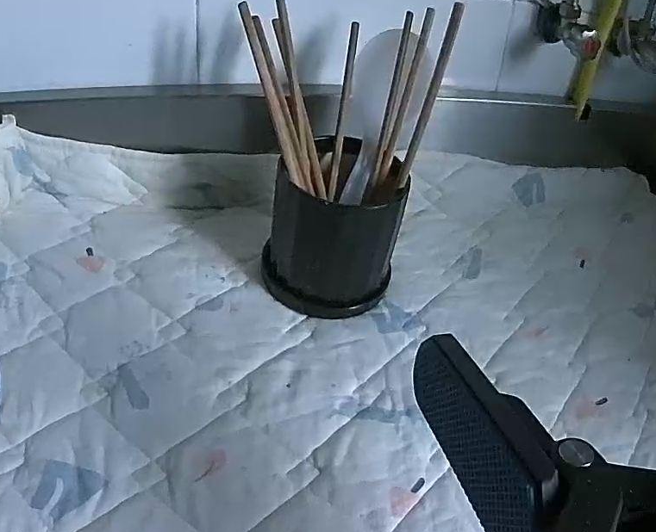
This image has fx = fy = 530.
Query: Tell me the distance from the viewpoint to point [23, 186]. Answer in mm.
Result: approximately 457 mm
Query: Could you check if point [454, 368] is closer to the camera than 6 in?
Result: yes
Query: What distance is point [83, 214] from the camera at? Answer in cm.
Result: approximately 47.5 cm
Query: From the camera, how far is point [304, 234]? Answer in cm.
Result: approximately 39.1 cm
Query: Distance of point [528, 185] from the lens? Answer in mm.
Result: approximately 578 mm
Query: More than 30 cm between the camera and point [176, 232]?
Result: yes
